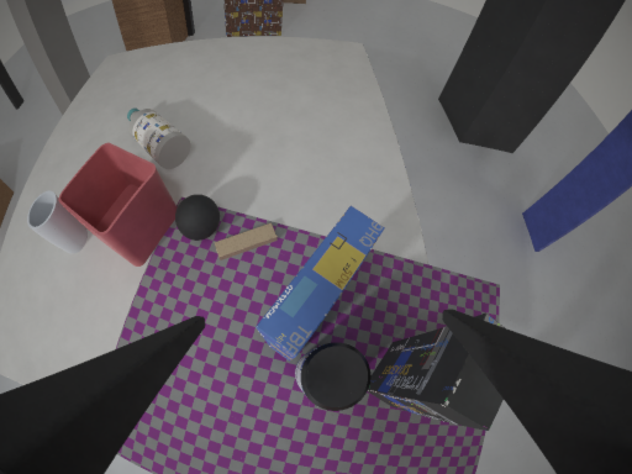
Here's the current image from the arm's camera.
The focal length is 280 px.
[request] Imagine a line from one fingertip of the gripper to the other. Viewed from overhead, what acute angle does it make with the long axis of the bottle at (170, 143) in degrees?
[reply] 41°
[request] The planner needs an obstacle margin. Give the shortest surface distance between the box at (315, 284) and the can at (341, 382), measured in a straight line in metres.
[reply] 0.010 m
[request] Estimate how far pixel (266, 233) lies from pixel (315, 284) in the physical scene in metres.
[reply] 0.238 m
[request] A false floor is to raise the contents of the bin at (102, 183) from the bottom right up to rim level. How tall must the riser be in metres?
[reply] 0.107 m
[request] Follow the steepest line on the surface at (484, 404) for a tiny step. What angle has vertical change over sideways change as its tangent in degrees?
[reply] 0°
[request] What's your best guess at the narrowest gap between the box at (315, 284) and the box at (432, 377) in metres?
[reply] 0.102 m
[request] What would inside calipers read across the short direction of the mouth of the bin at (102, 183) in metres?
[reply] 0.111 m
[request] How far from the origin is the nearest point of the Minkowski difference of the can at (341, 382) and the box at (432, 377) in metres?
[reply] 0.028 m
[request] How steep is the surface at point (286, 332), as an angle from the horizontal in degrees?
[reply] 0°
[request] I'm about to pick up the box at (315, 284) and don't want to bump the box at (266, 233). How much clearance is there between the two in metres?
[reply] 0.088 m
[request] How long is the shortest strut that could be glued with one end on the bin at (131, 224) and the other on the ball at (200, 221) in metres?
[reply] 0.018 m
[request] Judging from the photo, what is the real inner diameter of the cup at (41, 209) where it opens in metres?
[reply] 0.059 m
